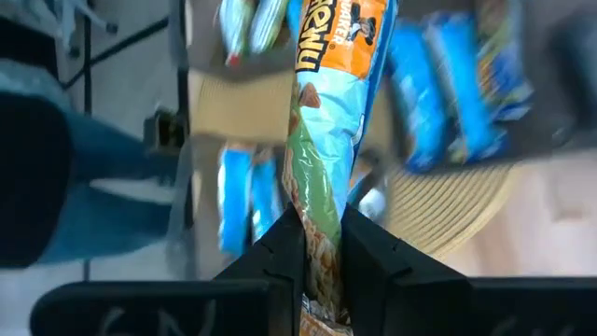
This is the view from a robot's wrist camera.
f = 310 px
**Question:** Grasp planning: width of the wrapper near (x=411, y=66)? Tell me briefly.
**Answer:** Close to 35 mm.

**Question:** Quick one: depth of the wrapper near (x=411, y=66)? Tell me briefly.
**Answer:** Around 256 mm.

